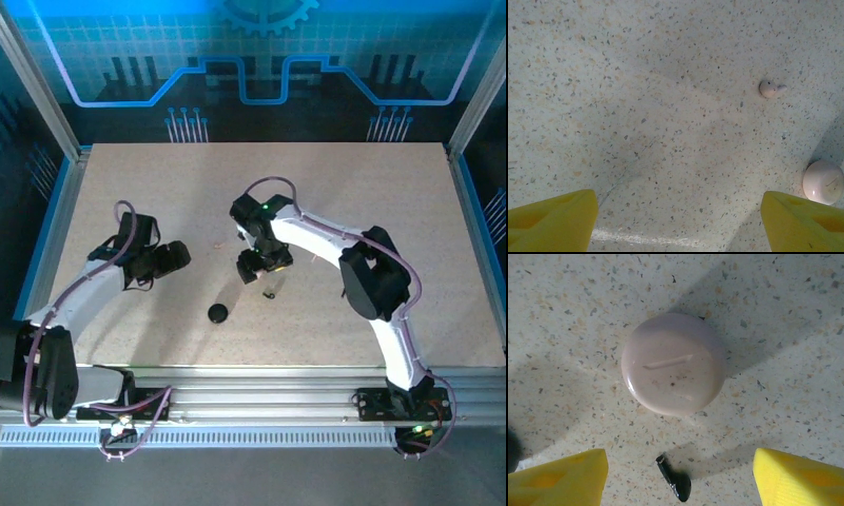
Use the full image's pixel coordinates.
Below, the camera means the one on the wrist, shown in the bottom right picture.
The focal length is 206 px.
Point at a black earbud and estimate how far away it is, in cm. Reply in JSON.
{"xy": [675, 479], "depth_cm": 13.8}
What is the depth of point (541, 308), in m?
0.10
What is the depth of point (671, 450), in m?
0.13
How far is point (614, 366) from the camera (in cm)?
11.4
